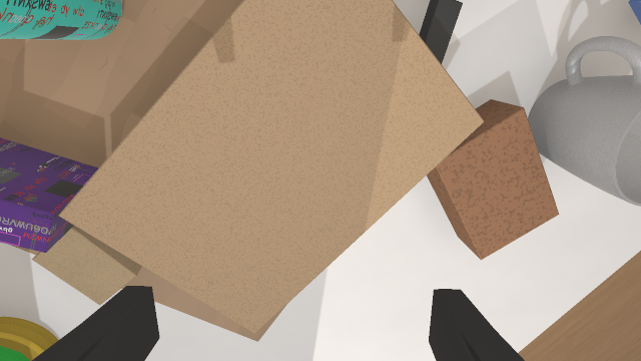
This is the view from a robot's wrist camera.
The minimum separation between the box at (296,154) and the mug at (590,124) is 9.1 centimetres.
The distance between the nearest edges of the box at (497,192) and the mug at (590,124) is 1.4 centimetres.
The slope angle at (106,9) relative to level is 90 degrees.
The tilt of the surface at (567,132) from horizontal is 85 degrees.
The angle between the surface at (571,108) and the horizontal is 84 degrees.
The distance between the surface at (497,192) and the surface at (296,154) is 18.4 centimetres.
